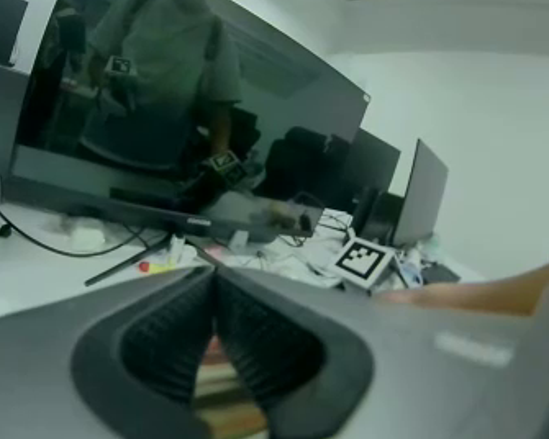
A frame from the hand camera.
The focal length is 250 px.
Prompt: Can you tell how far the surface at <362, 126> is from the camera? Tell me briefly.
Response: The distance between the lens and the surface at <362, 126> is 292.5 centimeters.

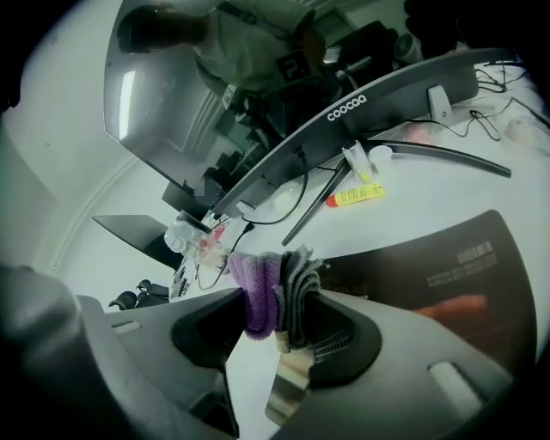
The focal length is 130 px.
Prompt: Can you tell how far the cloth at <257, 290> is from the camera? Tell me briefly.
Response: The distance between the lens and the cloth at <257, 290> is 8.0 centimeters.

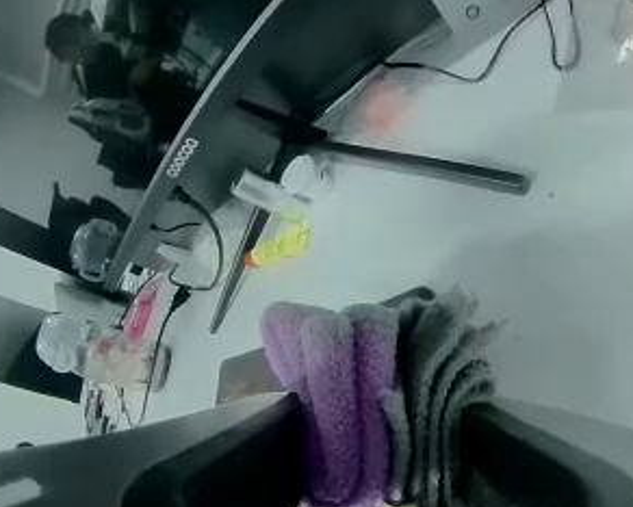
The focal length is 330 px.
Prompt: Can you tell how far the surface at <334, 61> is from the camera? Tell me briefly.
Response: The distance between the lens and the surface at <334, 61> is 23.8 centimeters.

